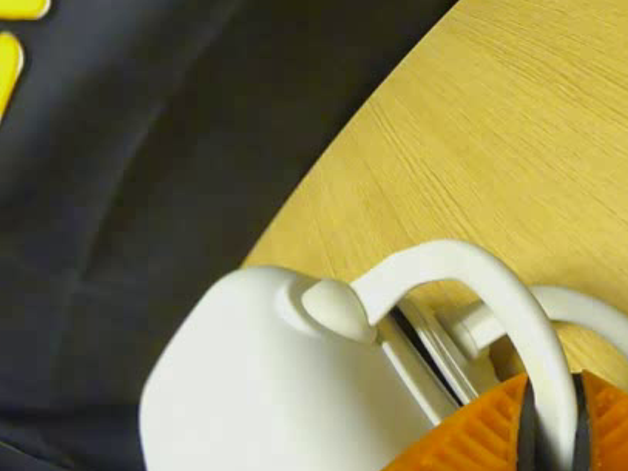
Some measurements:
<question>How far do you reckon the small white suitcase @ (x=259, y=417) is from the surface at (x=351, y=406)? Use cm. Roughly is fine.</question>
<answer>My estimate is 3 centimeters.</answer>
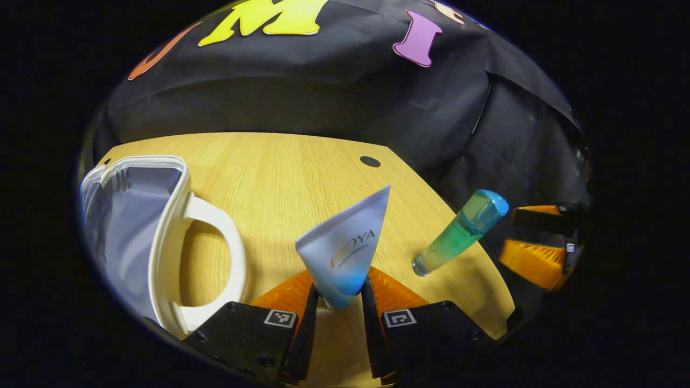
<question>How far do you reckon the surface at (x=368, y=157) is from the surface at (x=341, y=167)? Use cm. Roughly is fine.</question>
<answer>My estimate is 13 centimeters.</answer>
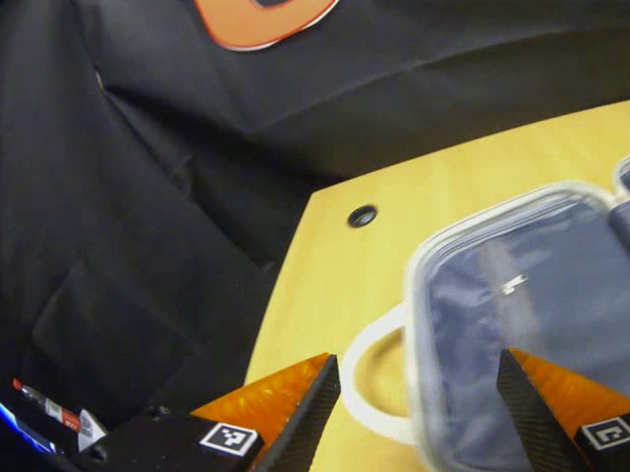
<question>How far do you reckon the small white suitcase @ (x=617, y=299) is from the wooden table @ (x=343, y=299)? Use cm. Roughly is fine.</question>
<answer>My estimate is 30 centimeters.</answer>
